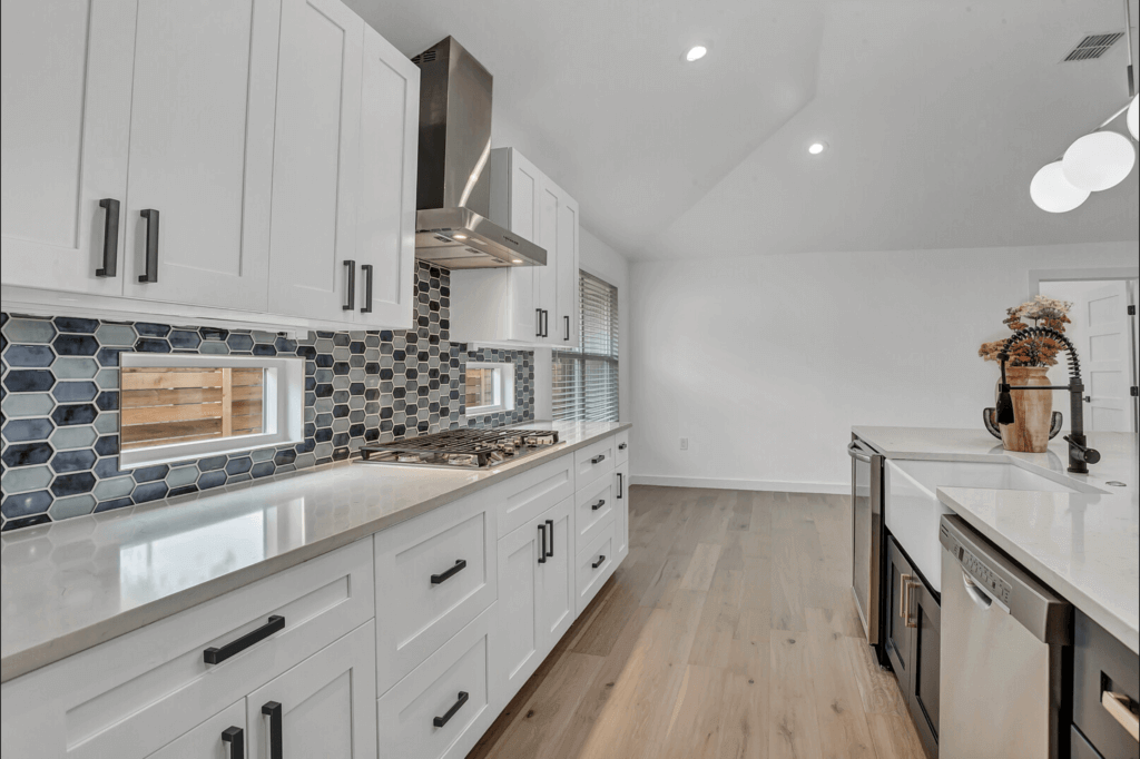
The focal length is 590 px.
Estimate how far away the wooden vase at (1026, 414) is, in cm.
209.8
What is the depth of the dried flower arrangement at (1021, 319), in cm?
227.5
